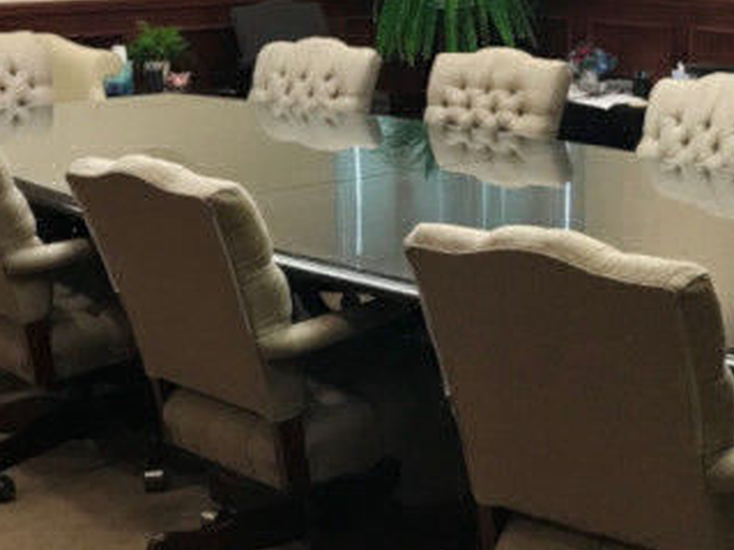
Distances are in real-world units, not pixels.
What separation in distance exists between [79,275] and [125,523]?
75 cm

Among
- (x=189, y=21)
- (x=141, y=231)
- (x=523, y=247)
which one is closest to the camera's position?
(x=523, y=247)

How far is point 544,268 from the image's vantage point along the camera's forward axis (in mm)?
2343

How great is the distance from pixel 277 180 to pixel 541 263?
1901mm

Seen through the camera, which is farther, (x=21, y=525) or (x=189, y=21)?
(x=189, y=21)

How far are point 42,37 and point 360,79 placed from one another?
2.60 m

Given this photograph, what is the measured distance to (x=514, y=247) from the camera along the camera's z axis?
237 cm

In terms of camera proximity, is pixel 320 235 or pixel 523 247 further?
pixel 320 235

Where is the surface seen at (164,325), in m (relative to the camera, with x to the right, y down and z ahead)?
(-0.40, 0.10, 3.31)

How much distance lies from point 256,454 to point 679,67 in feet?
15.8

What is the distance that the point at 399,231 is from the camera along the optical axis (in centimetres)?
349

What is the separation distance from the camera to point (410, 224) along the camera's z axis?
3.55 meters

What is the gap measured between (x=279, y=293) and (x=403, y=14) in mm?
5696

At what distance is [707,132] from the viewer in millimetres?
4415

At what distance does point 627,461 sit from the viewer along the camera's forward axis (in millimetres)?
2406

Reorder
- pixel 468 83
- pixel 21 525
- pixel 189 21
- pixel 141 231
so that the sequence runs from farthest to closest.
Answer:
pixel 189 21 → pixel 468 83 → pixel 21 525 → pixel 141 231

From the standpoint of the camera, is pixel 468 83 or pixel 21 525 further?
pixel 468 83

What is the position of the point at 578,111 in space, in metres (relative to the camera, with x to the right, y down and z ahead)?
(1.01, -0.78, 7.59)

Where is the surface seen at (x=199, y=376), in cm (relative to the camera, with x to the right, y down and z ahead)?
(-33, 20, 329)

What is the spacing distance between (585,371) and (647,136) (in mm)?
2313

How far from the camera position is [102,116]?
5549 mm

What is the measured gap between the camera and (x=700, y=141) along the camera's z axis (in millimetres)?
4419

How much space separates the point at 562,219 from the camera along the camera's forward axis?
3.56m
